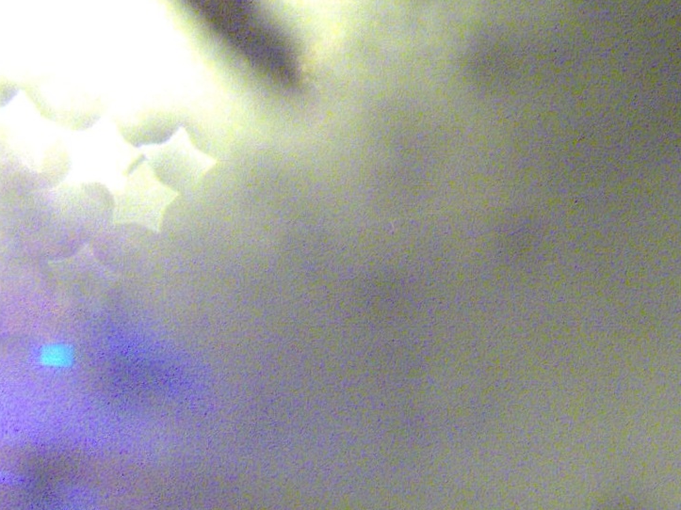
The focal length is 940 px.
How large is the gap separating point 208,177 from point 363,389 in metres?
3.26

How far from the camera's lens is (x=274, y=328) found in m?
9.99

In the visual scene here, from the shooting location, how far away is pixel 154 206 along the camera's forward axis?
11813mm

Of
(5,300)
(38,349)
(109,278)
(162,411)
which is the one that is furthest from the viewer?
(5,300)

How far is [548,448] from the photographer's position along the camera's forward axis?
714 centimetres

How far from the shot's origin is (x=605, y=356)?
6941mm

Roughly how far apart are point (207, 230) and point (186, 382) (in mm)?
1764

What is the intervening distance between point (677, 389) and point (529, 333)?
139cm

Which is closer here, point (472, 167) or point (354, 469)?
point (472, 167)

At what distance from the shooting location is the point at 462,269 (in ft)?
26.6

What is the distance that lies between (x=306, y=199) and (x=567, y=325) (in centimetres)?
339

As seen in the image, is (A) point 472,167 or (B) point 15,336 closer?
(A) point 472,167

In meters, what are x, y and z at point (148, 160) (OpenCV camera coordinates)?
(-2.26, -1.08, 11.83)

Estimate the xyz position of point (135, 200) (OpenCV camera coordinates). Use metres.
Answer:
(-2.46, -0.62, 12.00)

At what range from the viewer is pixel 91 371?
12919 mm

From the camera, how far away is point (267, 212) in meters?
10.1

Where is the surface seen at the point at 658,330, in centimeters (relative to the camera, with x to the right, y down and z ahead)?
(231, 53, 658)

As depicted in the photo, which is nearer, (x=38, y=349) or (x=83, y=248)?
(x=83, y=248)

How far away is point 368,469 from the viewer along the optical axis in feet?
28.3

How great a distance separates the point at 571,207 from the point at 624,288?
0.80 metres

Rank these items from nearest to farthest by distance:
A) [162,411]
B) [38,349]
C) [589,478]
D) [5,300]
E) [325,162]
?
[589,478], [325,162], [162,411], [38,349], [5,300]

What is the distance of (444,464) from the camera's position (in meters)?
7.92

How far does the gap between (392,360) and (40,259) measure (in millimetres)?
7288
